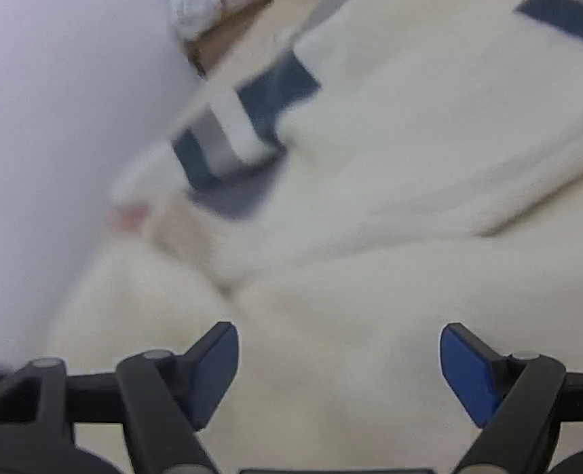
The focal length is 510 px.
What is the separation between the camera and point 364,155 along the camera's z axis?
1.241 ft

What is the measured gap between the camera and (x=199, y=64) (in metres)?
1.39

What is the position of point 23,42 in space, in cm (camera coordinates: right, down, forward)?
(-71.6, -49.5, 112.4)

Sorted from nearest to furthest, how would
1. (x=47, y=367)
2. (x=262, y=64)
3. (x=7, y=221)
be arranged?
(x=47, y=367), (x=262, y=64), (x=7, y=221)

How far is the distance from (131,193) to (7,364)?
0.81m

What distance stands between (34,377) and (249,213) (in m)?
0.39

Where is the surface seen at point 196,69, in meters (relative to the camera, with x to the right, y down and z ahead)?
(-0.290, -0.495, 1.439)

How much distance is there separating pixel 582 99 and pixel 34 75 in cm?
128.3

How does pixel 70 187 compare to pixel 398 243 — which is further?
pixel 70 187

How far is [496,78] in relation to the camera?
32.0 cm

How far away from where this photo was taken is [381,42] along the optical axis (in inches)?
18.42

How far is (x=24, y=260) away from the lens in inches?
46.14

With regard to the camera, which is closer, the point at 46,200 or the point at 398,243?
the point at 398,243

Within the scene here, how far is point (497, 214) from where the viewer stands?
0.26 m

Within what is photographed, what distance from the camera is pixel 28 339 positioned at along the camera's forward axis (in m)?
1.18

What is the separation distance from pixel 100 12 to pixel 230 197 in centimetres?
104.8

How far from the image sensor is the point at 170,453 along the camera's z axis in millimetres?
65

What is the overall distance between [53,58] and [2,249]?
0.51 meters

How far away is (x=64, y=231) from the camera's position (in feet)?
4.06

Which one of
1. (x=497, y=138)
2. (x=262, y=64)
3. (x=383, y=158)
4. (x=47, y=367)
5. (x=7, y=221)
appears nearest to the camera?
(x=47, y=367)

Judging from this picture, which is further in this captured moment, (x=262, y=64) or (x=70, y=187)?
(x=70, y=187)

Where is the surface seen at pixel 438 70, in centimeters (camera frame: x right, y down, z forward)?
(12.1, -13.9, 39.4)

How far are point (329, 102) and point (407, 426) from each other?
0.32 m
